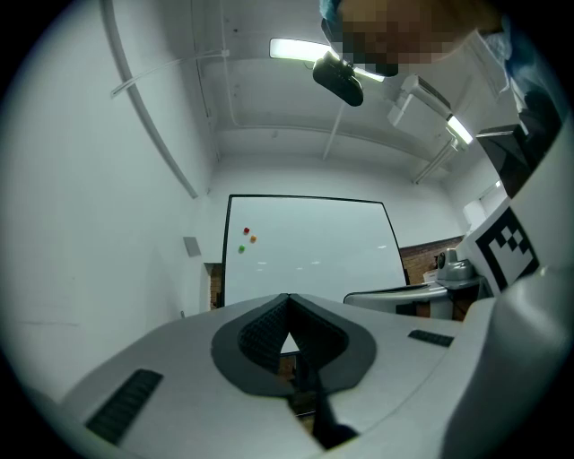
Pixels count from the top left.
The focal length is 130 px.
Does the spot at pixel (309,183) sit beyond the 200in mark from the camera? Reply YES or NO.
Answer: NO
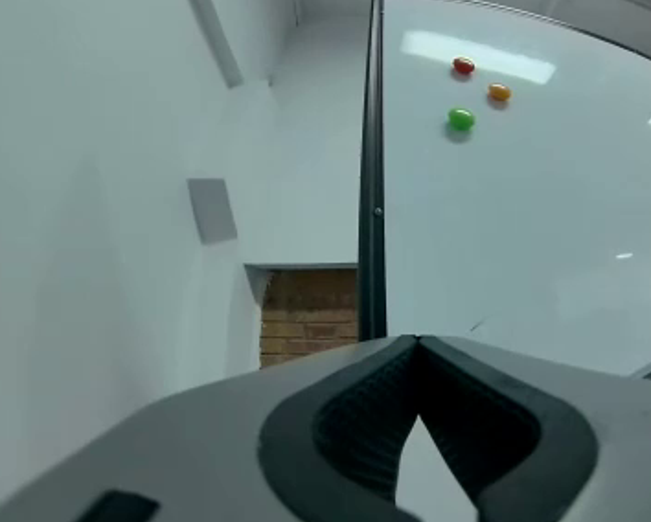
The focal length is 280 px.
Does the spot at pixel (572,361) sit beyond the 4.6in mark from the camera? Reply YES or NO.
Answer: YES
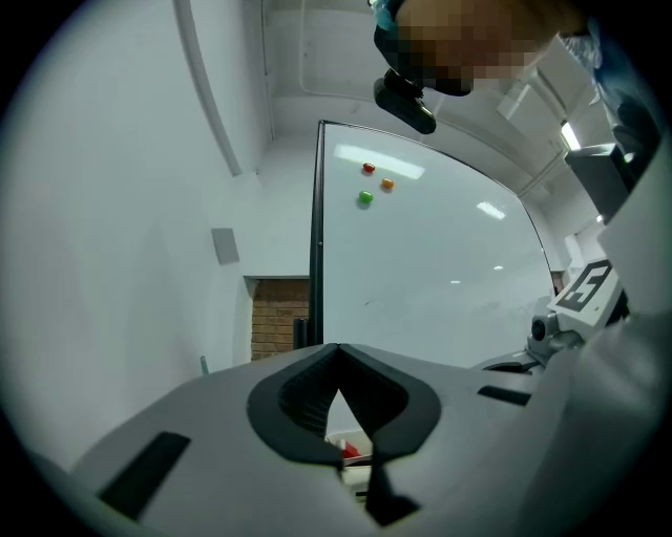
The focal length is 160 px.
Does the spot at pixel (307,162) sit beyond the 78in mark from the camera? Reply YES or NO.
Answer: NO
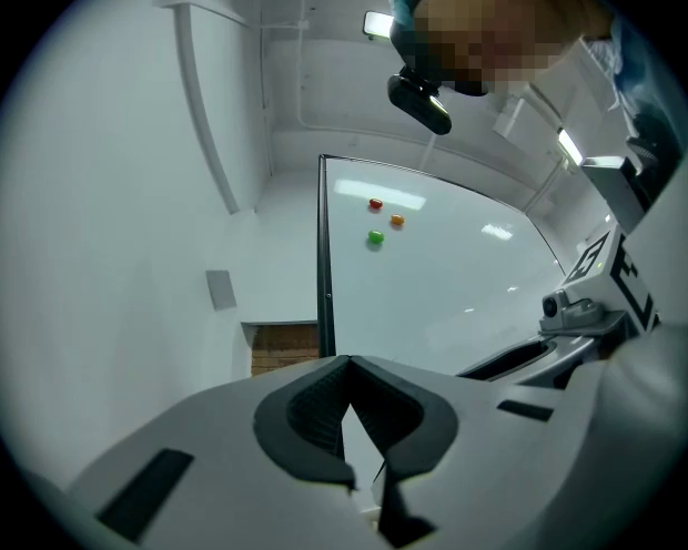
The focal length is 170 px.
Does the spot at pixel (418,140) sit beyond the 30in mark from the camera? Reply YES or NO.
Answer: YES
